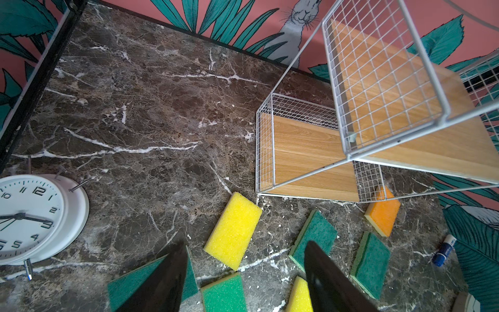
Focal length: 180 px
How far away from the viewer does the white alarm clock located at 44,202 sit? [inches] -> 9.5 in
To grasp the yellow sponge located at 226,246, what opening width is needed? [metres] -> 0.071 m
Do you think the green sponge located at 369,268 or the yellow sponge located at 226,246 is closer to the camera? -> The yellow sponge
